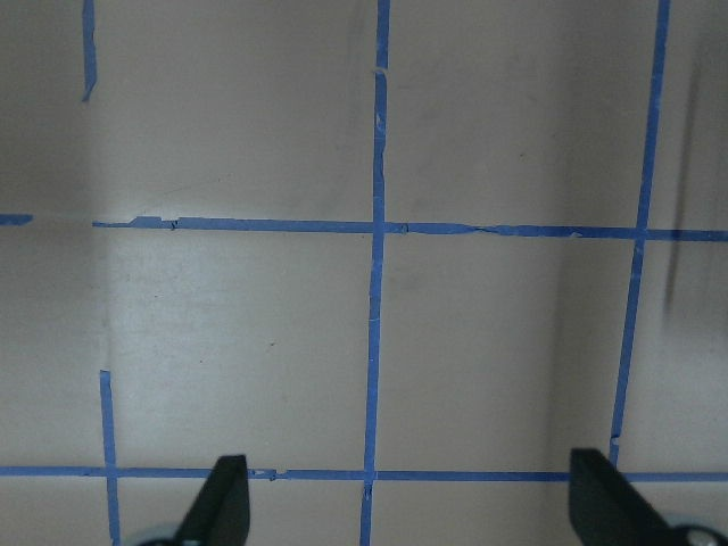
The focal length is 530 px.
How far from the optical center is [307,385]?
0.493m

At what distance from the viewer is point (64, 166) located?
45.4cm

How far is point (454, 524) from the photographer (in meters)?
0.521

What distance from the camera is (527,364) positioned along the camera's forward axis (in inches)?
19.50

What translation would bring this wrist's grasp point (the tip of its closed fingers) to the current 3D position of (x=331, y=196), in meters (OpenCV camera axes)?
(-0.042, -0.125, 0.304)

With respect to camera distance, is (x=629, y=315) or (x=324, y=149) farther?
(x=629, y=315)

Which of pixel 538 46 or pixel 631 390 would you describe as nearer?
pixel 538 46

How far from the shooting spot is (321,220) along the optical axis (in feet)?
1.535

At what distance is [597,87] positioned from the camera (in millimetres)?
455

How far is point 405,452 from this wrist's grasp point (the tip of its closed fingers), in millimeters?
366

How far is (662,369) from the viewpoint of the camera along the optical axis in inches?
19.67

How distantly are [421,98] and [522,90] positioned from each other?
3.44 inches

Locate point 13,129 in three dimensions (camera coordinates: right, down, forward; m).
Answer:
(-0.301, -0.123, 0.448)

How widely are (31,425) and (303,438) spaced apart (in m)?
0.254

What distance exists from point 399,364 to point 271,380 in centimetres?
12.0

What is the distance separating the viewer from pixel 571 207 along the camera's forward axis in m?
0.472

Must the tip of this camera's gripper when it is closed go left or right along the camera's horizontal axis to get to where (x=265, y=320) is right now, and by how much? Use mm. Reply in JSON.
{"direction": "left", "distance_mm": 103}

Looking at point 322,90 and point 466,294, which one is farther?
point 466,294

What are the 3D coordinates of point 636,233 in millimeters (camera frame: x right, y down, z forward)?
(244, -36, 477)

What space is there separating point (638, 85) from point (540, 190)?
0.396ft

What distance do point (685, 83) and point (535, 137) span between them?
0.138m

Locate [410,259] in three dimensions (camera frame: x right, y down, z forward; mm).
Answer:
(39, -12, 476)

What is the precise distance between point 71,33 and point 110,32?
3.3cm

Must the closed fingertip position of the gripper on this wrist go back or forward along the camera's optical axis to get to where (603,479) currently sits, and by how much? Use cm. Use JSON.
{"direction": "back", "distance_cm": 3.4}

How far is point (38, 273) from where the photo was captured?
46.9 centimetres
